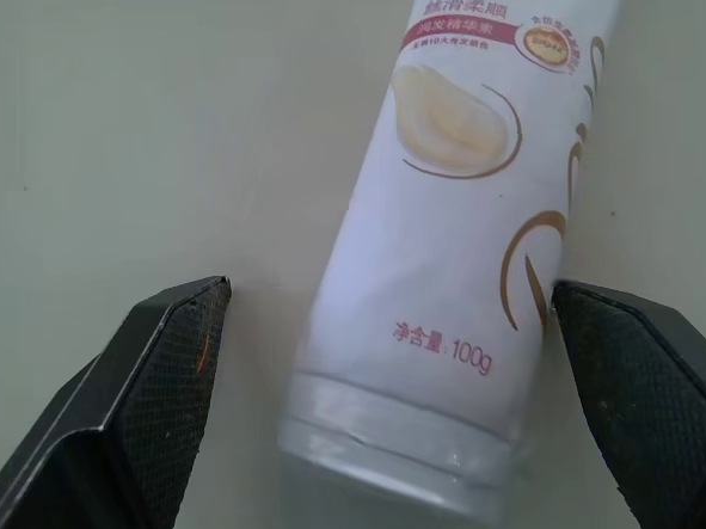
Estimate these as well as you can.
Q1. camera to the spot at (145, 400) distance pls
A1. 2.5 in.

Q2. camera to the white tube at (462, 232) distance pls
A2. 3.3 in.

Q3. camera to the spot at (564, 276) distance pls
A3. 4.2 in.

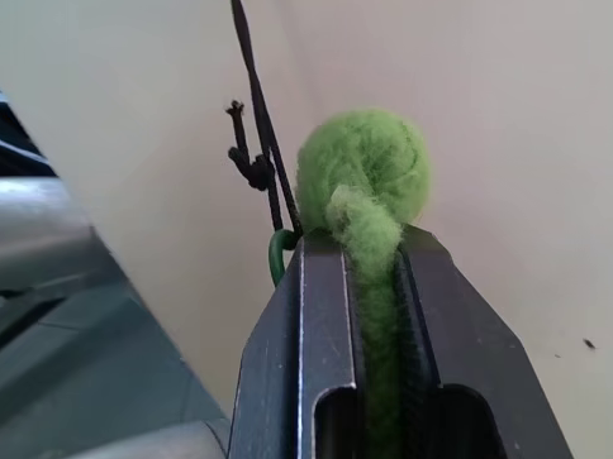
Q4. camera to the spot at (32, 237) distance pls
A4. 16.6 in.

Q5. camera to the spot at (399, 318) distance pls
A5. 2.9 in.

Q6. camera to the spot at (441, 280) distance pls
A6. 2.9 in.

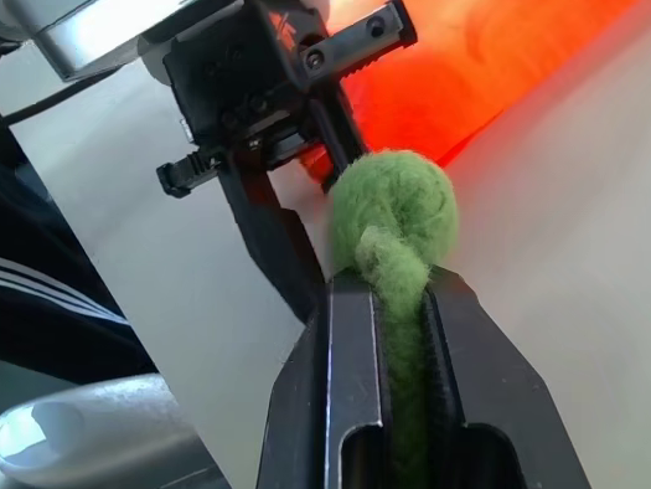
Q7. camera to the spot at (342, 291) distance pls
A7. 3.0 in.

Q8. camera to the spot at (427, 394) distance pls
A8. 2.8 in.

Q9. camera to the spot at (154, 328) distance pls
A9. 8.3 in.

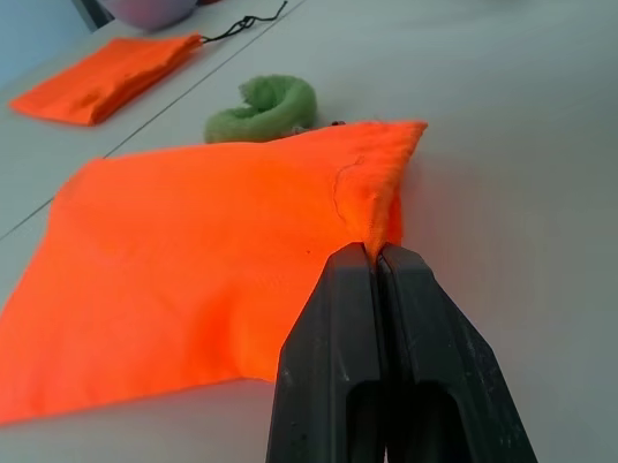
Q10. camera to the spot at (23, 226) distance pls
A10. 11.6 in.

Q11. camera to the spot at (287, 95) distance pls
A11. 10.2 in.

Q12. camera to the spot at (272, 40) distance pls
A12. 16.0 in.

